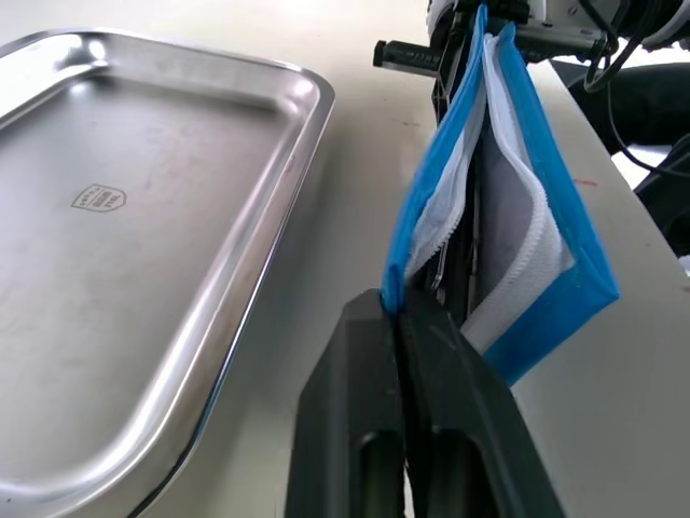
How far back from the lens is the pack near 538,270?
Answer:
88 millimeters from the camera.
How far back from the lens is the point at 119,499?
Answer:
110 millimeters from the camera.
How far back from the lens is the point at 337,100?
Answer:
330 millimeters from the camera.
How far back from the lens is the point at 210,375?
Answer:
130 millimeters from the camera.
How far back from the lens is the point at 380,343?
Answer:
71 millimeters from the camera.
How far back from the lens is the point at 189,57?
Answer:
293 millimeters from the camera.
